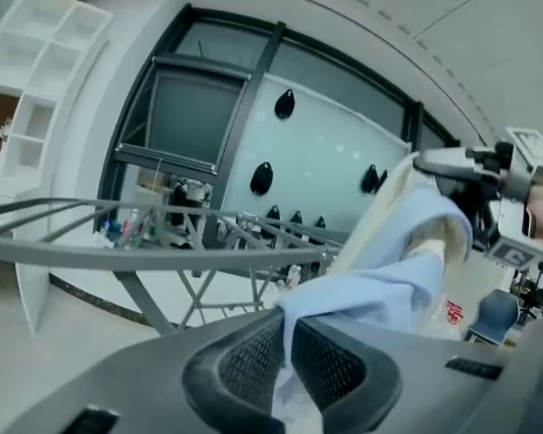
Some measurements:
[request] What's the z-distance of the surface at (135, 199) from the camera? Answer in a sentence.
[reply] The camera is separated from the surface at (135, 199) by 1330 millimetres.
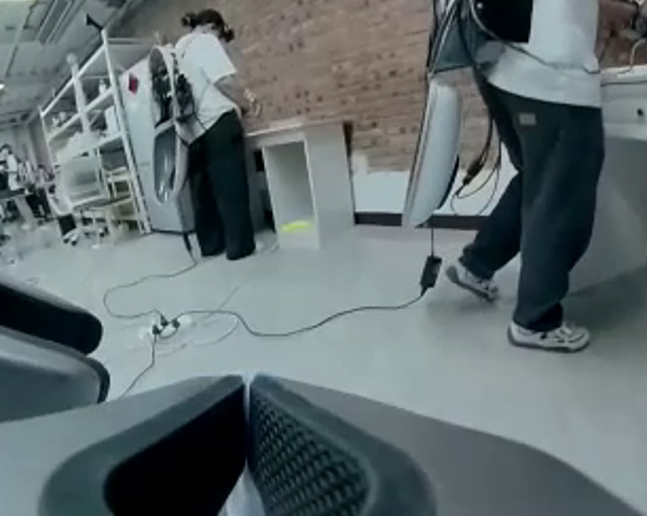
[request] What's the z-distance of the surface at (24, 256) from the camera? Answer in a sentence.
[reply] The camera is separated from the surface at (24, 256) by 2430 millimetres.
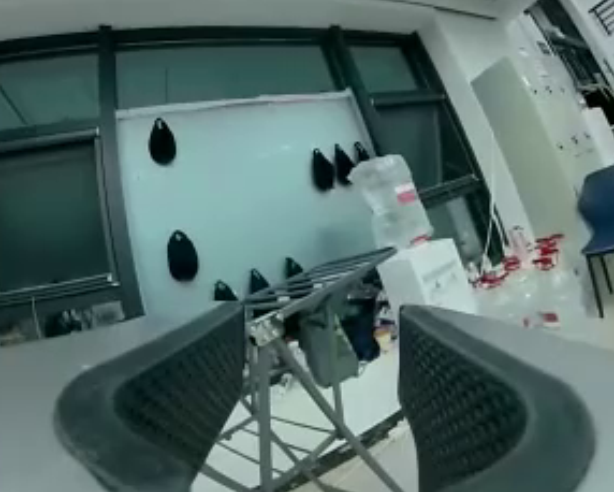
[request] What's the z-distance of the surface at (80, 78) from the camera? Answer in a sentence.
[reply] The camera is separated from the surface at (80, 78) by 1565 millimetres.
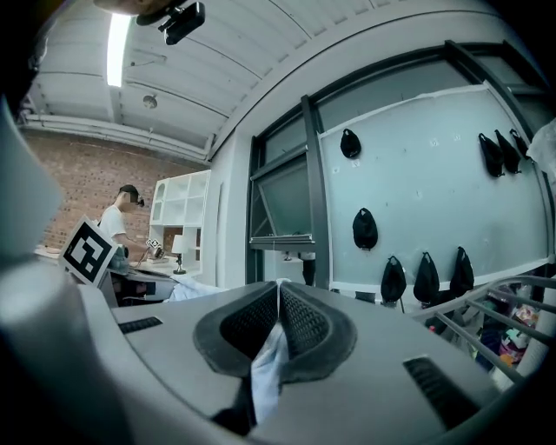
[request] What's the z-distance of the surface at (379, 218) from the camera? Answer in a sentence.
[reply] The camera is separated from the surface at (379, 218) by 678 millimetres.
